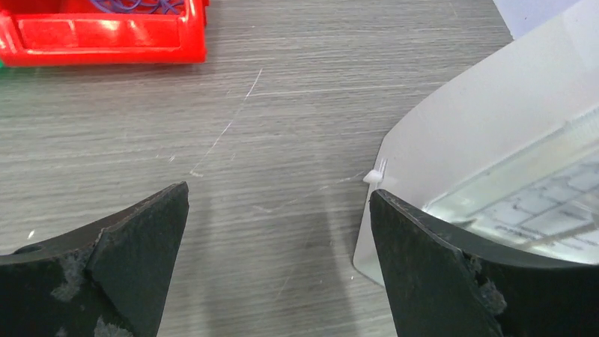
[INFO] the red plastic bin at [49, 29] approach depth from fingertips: 97 mm
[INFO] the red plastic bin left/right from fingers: Left by 136 mm
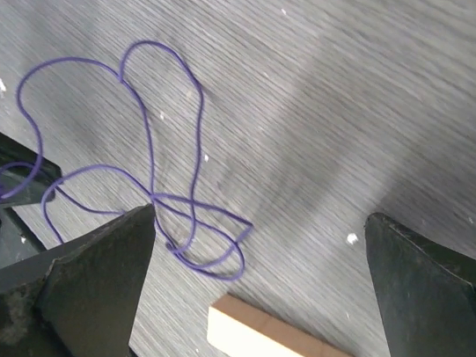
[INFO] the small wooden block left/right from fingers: Right by 7 mm
